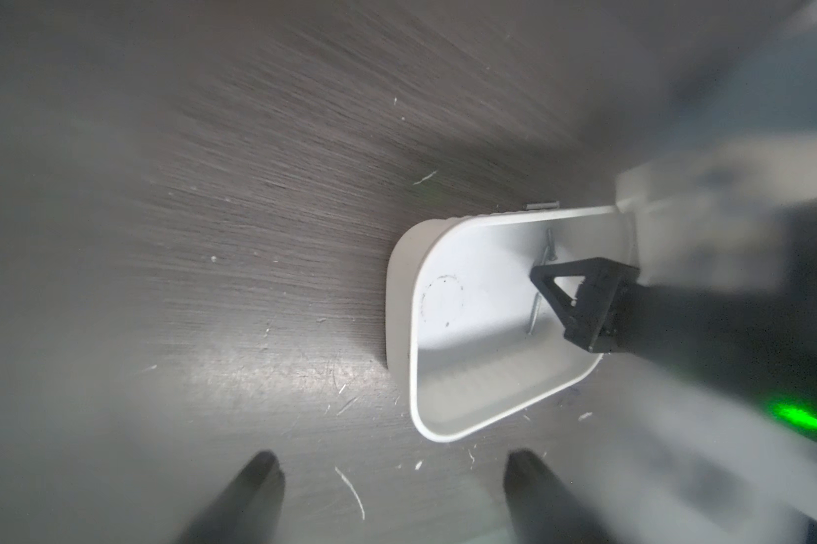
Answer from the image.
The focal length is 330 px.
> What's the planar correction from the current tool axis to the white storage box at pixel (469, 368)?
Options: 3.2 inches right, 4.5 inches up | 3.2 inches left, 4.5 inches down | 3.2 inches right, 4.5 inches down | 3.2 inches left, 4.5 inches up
3.2 inches right, 4.5 inches down
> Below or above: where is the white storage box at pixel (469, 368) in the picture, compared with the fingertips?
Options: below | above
above
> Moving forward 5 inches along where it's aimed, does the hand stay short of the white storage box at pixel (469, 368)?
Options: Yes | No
Yes
